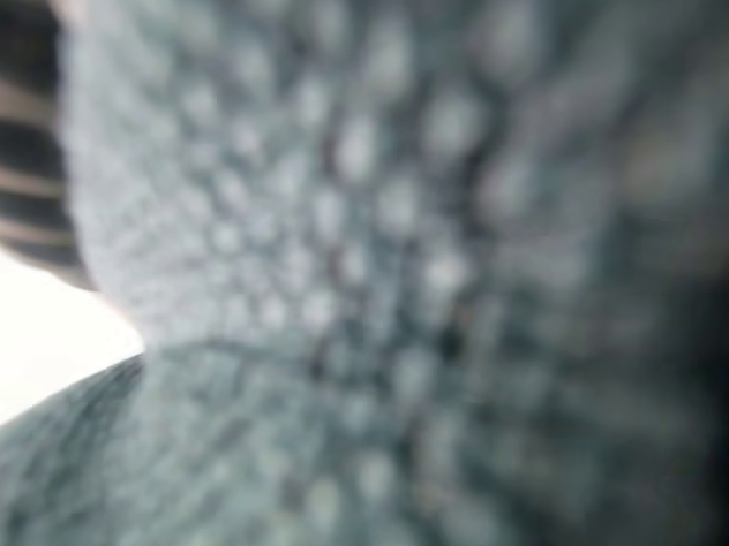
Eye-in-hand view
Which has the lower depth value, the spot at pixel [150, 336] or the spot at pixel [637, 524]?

Pretty sure it's the spot at pixel [637, 524].

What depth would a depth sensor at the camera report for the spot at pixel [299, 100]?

Around 31 mm.

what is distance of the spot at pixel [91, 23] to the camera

Estimated at 30 mm.

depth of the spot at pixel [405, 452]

33 mm from the camera.

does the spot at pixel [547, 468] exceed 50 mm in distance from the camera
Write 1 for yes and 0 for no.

0

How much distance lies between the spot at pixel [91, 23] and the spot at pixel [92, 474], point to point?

I'd say 44 mm.

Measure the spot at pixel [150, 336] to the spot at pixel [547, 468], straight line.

46 mm

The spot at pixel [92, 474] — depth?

About 35 mm.

